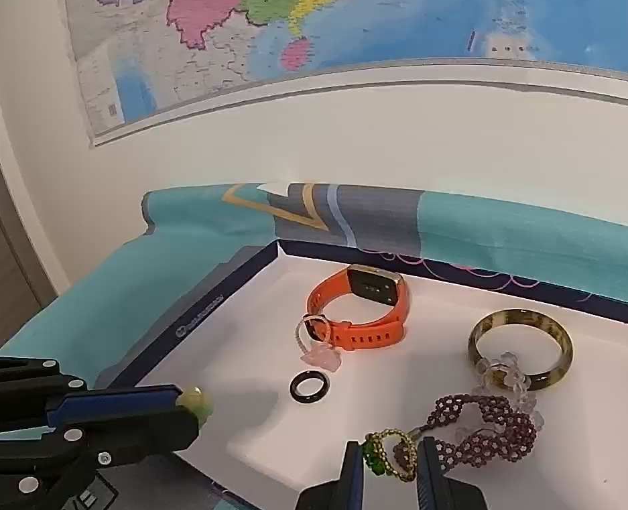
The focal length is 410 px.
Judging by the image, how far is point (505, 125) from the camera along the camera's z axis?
0.889ft

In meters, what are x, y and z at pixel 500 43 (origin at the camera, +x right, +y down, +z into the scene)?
(0.119, -0.159, 0.244)

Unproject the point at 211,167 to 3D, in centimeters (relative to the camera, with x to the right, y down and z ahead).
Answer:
(-12.9, -11.3, 49.9)

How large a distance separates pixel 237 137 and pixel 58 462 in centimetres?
39.7

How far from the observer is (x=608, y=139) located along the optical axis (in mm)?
224

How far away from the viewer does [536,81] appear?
0.241 meters

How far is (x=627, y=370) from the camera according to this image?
0.579 feet

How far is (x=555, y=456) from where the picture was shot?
14.8cm

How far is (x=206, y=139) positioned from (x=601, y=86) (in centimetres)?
41.2

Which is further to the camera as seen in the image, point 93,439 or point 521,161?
point 521,161

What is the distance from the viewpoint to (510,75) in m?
0.251

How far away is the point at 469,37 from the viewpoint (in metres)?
0.256

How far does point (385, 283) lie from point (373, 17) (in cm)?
21.6

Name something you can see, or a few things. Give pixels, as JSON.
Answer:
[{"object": "bracelet", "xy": [484, 435]}, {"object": "green-gold ring", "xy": [387, 455]}]

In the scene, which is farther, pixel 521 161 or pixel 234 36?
pixel 234 36

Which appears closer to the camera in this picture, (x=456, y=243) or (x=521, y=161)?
(x=521, y=161)

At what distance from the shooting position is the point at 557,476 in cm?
13.9

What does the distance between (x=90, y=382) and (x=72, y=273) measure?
1.087m
